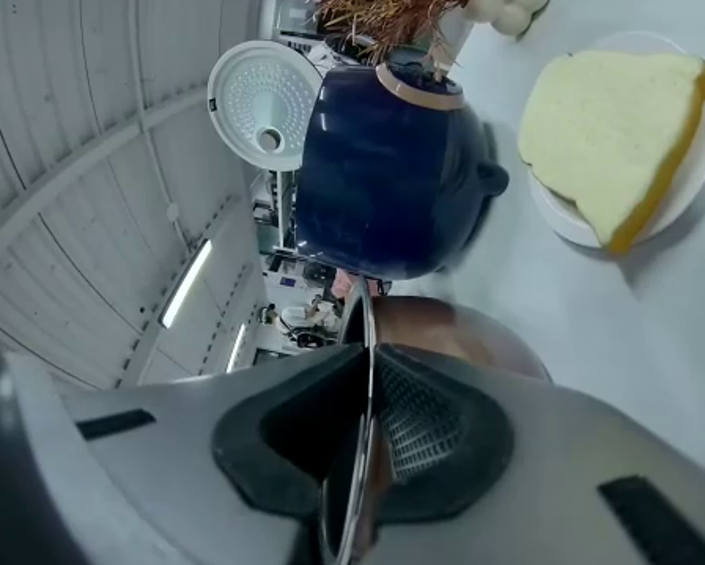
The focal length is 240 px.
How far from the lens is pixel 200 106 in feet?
6.750

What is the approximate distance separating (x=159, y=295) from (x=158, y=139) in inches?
67.56

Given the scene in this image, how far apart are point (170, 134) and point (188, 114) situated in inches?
14.13

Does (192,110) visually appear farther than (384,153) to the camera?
Yes

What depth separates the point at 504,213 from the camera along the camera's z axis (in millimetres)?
205

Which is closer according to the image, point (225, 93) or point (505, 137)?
point (505, 137)

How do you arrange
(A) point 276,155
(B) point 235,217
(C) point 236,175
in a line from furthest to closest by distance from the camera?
(B) point 235,217 > (C) point 236,175 > (A) point 276,155

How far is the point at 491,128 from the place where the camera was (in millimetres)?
225

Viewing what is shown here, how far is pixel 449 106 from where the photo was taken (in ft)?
0.564

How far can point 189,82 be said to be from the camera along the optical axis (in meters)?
1.704

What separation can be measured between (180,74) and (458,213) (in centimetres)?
301.5

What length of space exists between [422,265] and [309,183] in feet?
0.465

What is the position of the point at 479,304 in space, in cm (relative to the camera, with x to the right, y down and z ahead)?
(13.1, 2.7, 23.2)

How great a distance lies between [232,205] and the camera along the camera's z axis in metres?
3.544

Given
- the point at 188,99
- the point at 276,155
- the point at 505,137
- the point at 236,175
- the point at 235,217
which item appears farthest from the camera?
the point at 235,217

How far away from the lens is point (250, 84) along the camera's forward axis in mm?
322

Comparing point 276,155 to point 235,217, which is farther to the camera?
point 235,217

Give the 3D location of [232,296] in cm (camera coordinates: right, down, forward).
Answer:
(-241.9, 34.7, 462.7)

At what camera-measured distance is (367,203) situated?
0.657 ft

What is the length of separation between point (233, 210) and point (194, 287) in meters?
1.337

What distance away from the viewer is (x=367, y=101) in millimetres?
170

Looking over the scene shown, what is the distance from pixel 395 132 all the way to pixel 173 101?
2.688 meters

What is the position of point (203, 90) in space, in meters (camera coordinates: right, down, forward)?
(-1.679, -1.966, 1.812)
